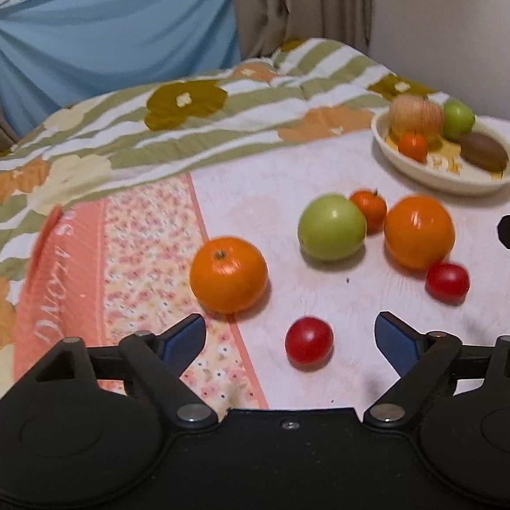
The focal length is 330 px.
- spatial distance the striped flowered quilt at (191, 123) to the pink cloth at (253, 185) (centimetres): 58.5
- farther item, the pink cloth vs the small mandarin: pink cloth
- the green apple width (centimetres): 5.6
